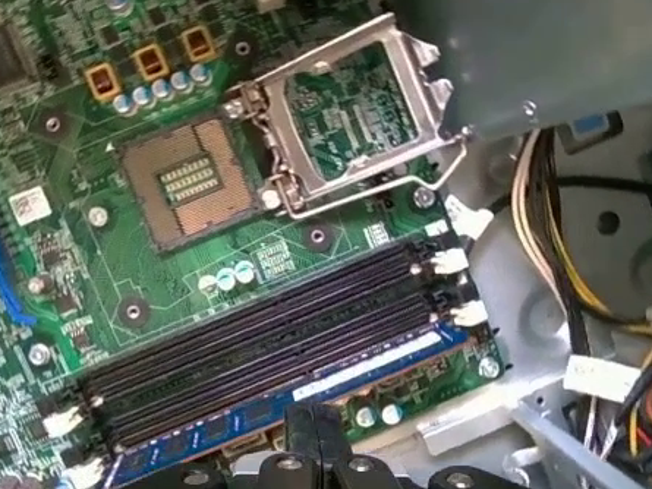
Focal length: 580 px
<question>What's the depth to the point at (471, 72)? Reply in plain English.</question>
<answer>The camera sees the point at (471, 72) at a depth of 18.2 centimeters.</answer>
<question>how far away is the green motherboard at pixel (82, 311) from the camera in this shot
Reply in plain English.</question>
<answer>In this image, the depth of the green motherboard at pixel (82, 311) is roughly 21.0 centimeters.</answer>
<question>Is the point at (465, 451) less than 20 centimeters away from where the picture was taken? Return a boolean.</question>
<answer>false</answer>
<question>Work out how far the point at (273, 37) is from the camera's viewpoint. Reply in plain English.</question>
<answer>Seen from the camera, the point at (273, 37) lies at a depth of 21.2 centimeters.</answer>
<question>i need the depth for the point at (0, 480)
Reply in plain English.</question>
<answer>The point at (0, 480) sits 20.9 centimeters from the camera.</answer>
